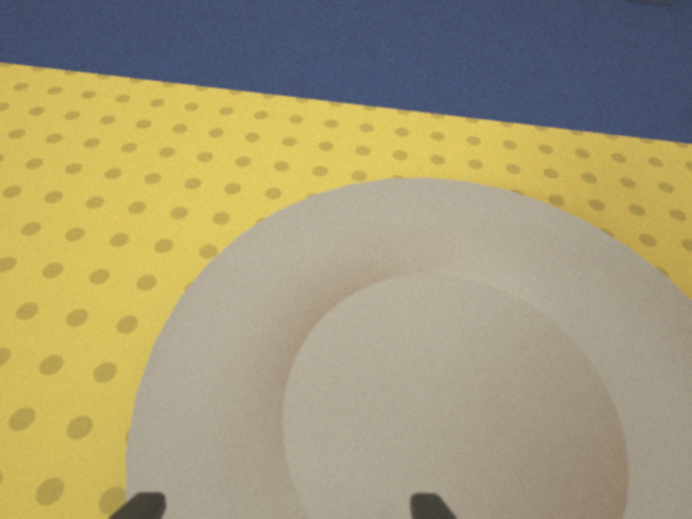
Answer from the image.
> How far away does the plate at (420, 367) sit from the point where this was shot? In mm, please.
Roughly 143 millimeters
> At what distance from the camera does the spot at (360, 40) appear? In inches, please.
Roughly 66.1 inches
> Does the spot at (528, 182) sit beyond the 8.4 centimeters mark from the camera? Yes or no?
Yes
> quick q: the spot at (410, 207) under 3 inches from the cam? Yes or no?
No
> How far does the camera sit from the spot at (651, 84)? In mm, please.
Roughly 1600 millimeters
